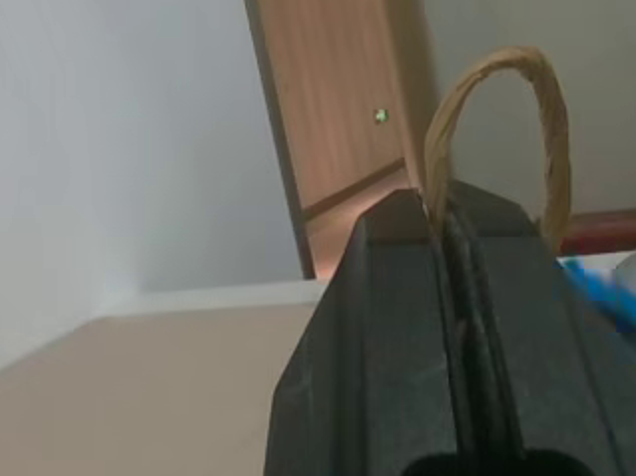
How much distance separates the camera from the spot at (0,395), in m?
~0.764 meters

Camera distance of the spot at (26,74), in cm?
~87.9 centimeters

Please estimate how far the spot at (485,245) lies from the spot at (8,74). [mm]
~880 millimeters

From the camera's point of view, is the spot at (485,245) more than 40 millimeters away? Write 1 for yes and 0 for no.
1

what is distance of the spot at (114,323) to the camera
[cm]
~91.3 centimeters

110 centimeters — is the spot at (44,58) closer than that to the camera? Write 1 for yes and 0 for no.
1

